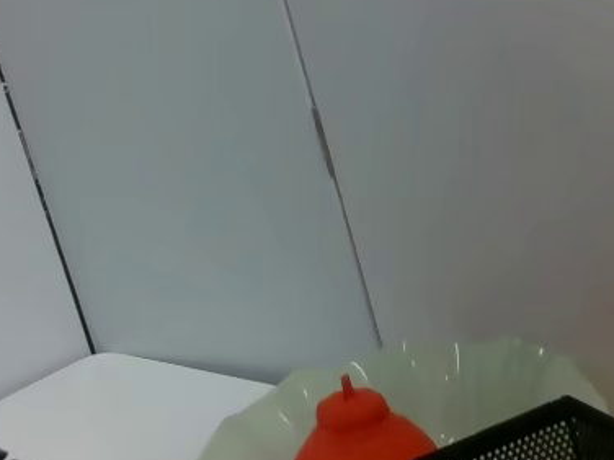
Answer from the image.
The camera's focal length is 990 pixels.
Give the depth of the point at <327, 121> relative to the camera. The depth is 652 mm.
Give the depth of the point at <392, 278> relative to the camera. The depth is 661 mm.
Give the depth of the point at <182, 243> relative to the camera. The depth is 829 mm.
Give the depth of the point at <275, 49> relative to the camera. The depth is 665 mm.
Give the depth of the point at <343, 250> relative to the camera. The depth is 688 mm.
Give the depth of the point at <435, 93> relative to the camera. The depth is 579 mm.
